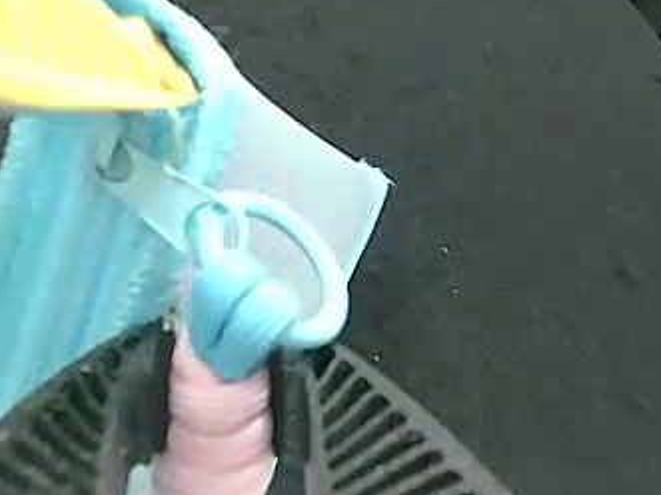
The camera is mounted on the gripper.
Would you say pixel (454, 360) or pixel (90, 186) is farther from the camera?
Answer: Pixel (454, 360), by depth.
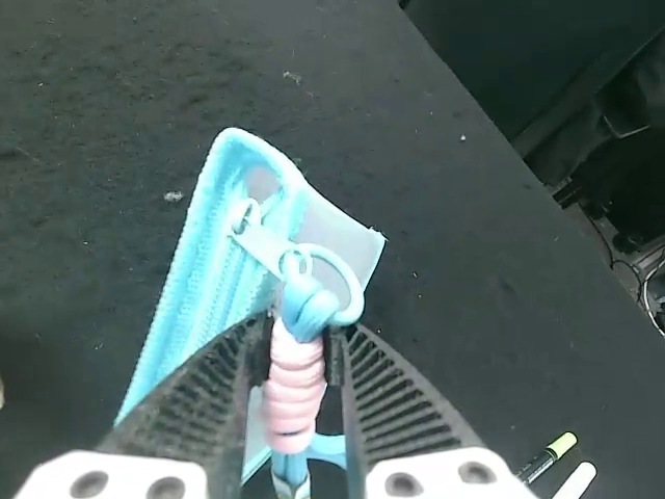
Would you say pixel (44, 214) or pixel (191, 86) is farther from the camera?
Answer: Pixel (191, 86), by depth.
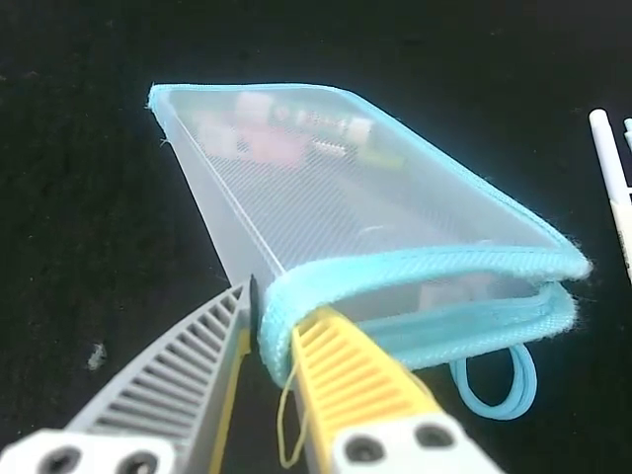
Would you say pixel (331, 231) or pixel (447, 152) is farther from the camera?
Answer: Pixel (447, 152), by depth.
